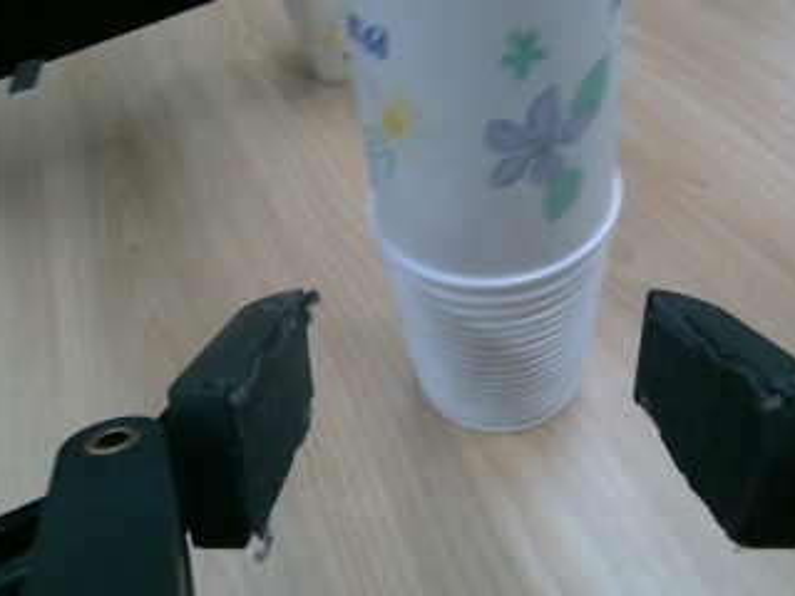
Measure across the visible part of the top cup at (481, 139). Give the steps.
Real size ≈ 5.7 cm
Edges: (366, 139), (614, 139)
Apparent size = 614 - 366 = 248 px
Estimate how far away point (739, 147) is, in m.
0.293
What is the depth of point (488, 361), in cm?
17.0
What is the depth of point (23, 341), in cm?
27.7
